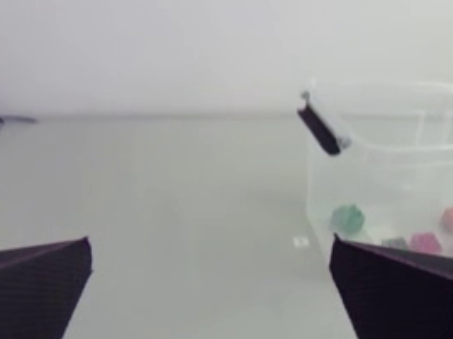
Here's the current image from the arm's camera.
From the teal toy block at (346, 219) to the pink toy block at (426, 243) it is 0.110 m.
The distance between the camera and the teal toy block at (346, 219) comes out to 0.377 m.
